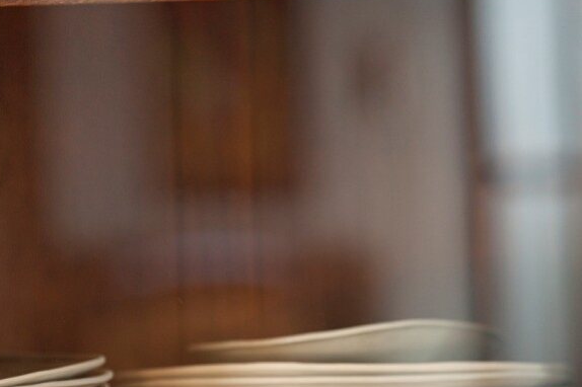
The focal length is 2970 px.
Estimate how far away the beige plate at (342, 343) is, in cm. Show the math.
Opposite edges: (196, 345), (492, 345)
True size ≈ 21.0 cm
Size in the image = 492 − 196 = 296 px
Depth = focal length × true size / size in the image = 2970 × 21.0 / 296 = 210.7 cm
